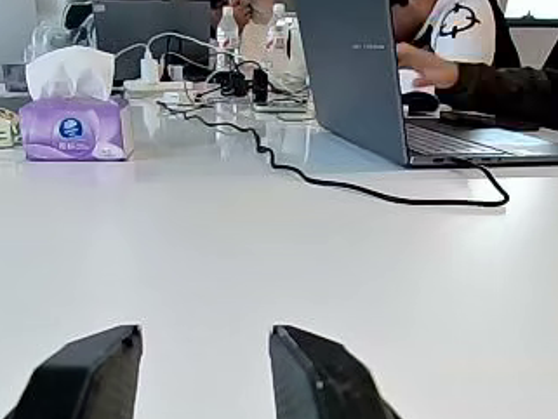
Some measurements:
<question>Which one's further back, pixel (506, 364) or pixel (112, 164)?</question>
<answer>Of the pair pixel (506, 364) and pixel (112, 164), the one farther out is pixel (112, 164).</answer>
<question>Can you tell me which is farther away, pixel (119, 148) or pixel (371, 219)?</question>
<answer>Between pixel (119, 148) and pixel (371, 219), the greater distance from the camera belongs to pixel (119, 148).</answer>
<question>Depth to the tissue box near (72, 115), please. Give it in millimeters. A rough figure will do.</question>
<answer>In this image, the depth of the tissue box near (72, 115) is roughly 613 mm.</answer>
<question>From the viewpoint of this shot, is the open laptop near (376, 44) under 500 mm away?</question>
<answer>no</answer>
<question>What distance separates pixel (23, 126) from the camera, in millimeters? A rough figure will do.</question>
<answer>By my estimate, pixel (23, 126) is 609 mm from the camera.</answer>
<question>How far into the scene is pixel (93, 152), counting from the camera, in millimeters? A rough figure will do.</question>
<answer>From where the picture was taken, pixel (93, 152) is about 627 mm away.</answer>
<question>Give me the depth of pixel (470, 411). Give it in millimeters. A rough figure will do.</question>
<answer>The depth of pixel (470, 411) is 213 mm.</answer>
